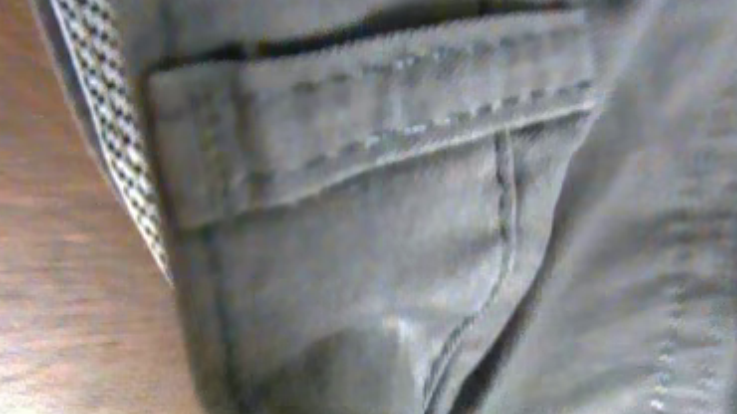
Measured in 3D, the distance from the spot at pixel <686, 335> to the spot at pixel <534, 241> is 4.3 cm.
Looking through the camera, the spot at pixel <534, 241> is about 12.4 cm away.
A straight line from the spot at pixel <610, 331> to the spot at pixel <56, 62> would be 11.4 cm long.
